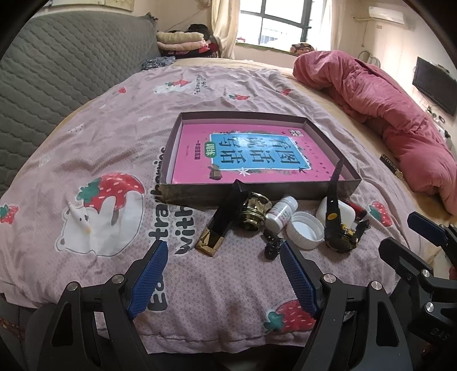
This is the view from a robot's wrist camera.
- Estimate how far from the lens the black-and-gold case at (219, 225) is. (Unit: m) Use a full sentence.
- The depth of the black-and-gold case at (219, 225) is 0.185 m.
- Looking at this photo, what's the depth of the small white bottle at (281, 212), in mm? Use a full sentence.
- The distance between the lens and the small white bottle at (281, 212) is 203 mm.
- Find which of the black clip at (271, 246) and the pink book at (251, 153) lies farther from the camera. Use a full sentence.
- Of the pair the black clip at (271, 246) and the pink book at (251, 153), the one farther out is the pink book.
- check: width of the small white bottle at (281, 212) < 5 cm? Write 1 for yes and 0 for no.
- 1
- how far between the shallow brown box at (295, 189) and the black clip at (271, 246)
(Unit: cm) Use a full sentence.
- distance from the shallow brown box at (295, 189) to the black clip at (271, 246) is roughly 8.7 cm
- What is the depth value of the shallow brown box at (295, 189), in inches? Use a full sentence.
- The range from the camera to the shallow brown box at (295, 189) is 8.7 in.
